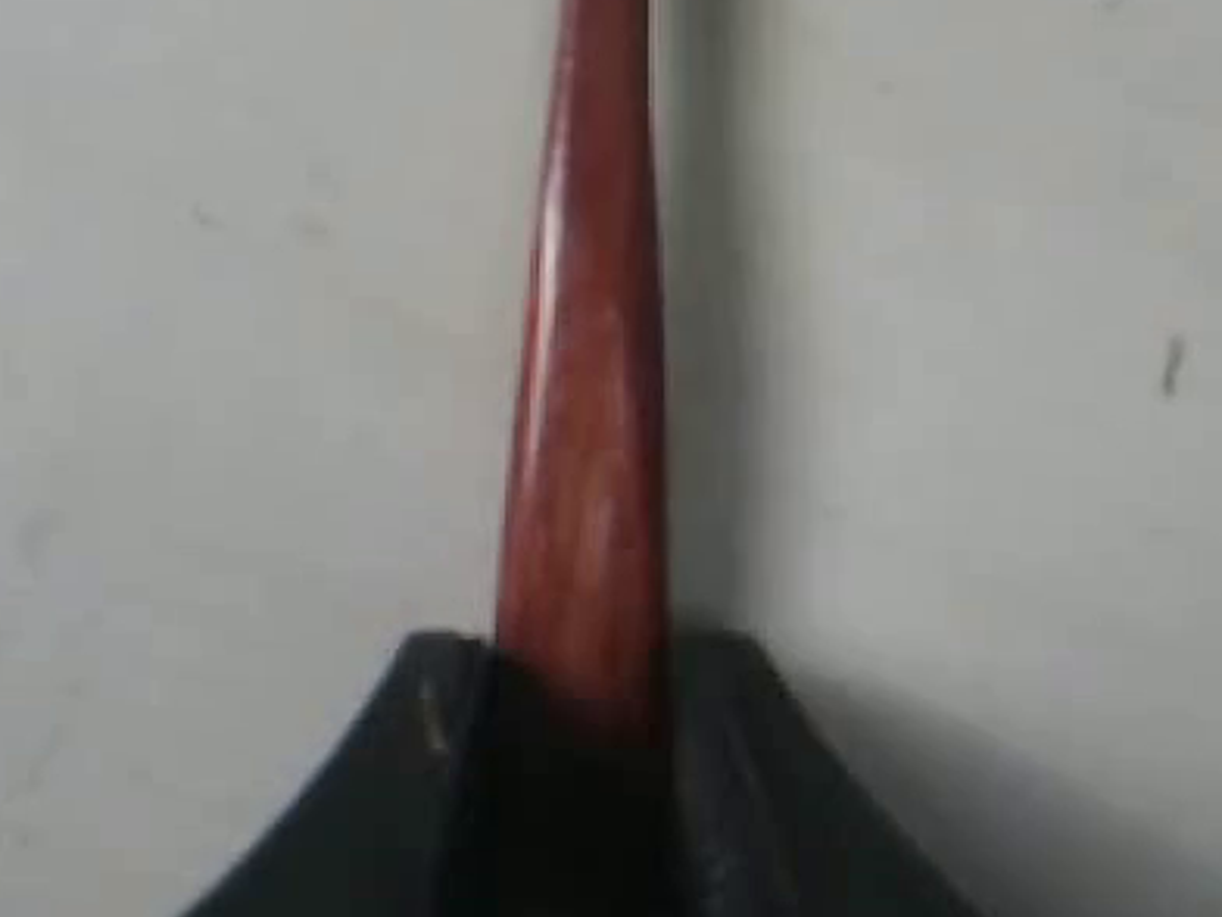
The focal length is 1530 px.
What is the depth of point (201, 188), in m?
0.14
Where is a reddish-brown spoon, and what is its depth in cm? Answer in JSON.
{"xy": [581, 616], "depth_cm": 11.1}
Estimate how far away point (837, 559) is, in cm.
13.3
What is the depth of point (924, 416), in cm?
13.6
